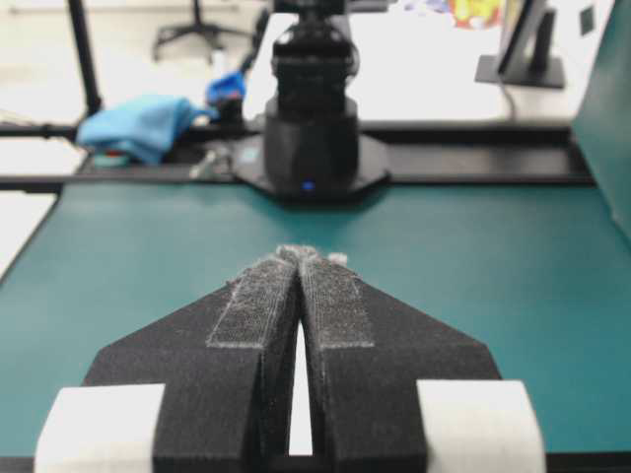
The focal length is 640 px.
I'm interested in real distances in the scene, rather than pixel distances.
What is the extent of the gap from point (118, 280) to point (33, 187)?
249 millimetres

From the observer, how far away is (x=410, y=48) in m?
1.318

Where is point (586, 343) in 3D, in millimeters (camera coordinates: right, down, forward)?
(240, 86, 561)

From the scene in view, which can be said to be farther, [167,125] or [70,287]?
[167,125]

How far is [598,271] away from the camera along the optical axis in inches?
25.76

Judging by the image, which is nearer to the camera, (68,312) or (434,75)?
(68,312)

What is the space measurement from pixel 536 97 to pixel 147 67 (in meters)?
2.544

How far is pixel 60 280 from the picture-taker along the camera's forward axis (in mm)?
632

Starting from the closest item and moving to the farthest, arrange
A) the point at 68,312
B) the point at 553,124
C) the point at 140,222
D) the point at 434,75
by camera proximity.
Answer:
the point at 68,312, the point at 140,222, the point at 553,124, the point at 434,75

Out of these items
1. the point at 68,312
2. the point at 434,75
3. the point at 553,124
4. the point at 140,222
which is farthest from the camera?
the point at 434,75

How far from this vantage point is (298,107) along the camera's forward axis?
0.720 metres

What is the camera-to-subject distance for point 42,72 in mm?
3262

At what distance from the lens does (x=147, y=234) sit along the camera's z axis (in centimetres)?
70.1

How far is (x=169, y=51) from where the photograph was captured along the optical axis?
3.484 m

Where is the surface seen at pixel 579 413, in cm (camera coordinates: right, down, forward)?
(20.6, 12.9, 49.3)

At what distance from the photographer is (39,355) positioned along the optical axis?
54.5cm

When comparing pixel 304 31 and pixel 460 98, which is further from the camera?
pixel 460 98

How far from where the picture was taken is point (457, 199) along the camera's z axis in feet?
2.547

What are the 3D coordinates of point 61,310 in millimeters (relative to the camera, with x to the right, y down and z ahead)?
(-231, 60, 593)

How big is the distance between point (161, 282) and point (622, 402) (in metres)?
0.420

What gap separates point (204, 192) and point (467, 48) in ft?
2.600

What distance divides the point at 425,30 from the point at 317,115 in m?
0.848

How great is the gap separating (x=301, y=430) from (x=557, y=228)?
16.46 inches
